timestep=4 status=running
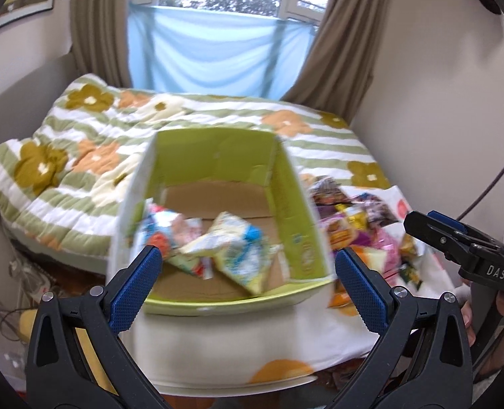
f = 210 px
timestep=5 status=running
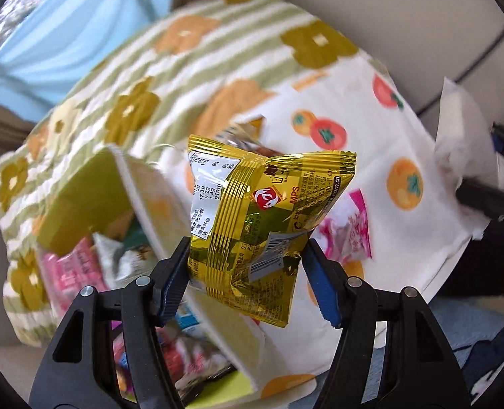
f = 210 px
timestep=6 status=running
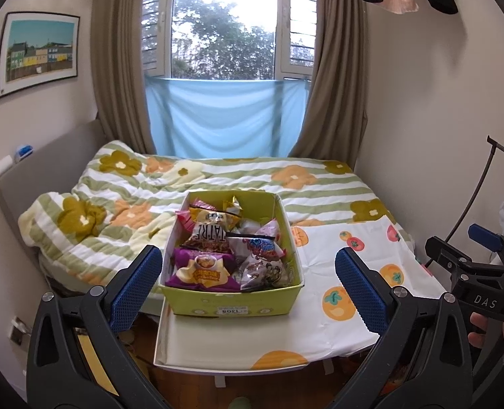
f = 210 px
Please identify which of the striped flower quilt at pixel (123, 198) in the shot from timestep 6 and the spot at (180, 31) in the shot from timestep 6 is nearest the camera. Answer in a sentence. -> Weighing the striped flower quilt at pixel (123, 198) in the shot from timestep 6 against the spot at (180, 31) in the shot from timestep 6 for camera distance, the nearer is the striped flower quilt at pixel (123, 198) in the shot from timestep 6.
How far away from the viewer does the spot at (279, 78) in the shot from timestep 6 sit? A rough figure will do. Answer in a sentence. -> The spot at (279, 78) in the shot from timestep 6 has a depth from the camera of 139 cm.
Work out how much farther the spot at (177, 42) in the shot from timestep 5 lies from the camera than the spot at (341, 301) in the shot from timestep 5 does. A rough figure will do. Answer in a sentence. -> Measured from the camera, the spot at (177, 42) in the shot from timestep 5 sits behind the spot at (341, 301) in the shot from timestep 5 by 52 cm.
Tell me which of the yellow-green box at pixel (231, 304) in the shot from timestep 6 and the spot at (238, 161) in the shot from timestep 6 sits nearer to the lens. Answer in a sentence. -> In the comparison between the yellow-green box at pixel (231, 304) in the shot from timestep 6 and the spot at (238, 161) in the shot from timestep 6, the closer to the camera is the yellow-green box at pixel (231, 304) in the shot from timestep 6.
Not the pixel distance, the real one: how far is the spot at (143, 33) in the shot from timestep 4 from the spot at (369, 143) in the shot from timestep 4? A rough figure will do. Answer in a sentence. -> The distance separating the spot at (143, 33) in the shot from timestep 4 and the spot at (369, 143) in the shot from timestep 4 is roughly 173 cm.
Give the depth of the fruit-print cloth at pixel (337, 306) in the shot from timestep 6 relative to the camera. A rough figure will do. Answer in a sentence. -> The fruit-print cloth at pixel (337, 306) in the shot from timestep 6 sits 40 cm from the camera.
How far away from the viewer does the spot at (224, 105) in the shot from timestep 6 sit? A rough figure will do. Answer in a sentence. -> From where the picture was taken, the spot at (224, 105) in the shot from timestep 6 is about 147 cm away.
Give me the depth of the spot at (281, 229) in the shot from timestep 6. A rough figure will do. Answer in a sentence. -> From the lens, the spot at (281, 229) in the shot from timestep 6 is about 49 cm away.
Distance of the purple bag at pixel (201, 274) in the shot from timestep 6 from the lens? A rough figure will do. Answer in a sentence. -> The range from the camera to the purple bag at pixel (201, 274) in the shot from timestep 6 is 32 cm.
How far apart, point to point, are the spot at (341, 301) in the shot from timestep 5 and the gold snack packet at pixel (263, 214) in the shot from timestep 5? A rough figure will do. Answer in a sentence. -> The gold snack packet at pixel (263, 214) in the shot from timestep 5 lies at a distance from the spot at (341, 301) in the shot from timestep 5 of about 5 cm.
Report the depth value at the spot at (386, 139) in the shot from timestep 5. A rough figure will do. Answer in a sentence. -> Along the camera's viewing axis, the spot at (386, 139) in the shot from timestep 5 is 29 cm out.
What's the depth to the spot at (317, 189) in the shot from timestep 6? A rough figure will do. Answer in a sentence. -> The depth of the spot at (317, 189) in the shot from timestep 6 is 116 cm.
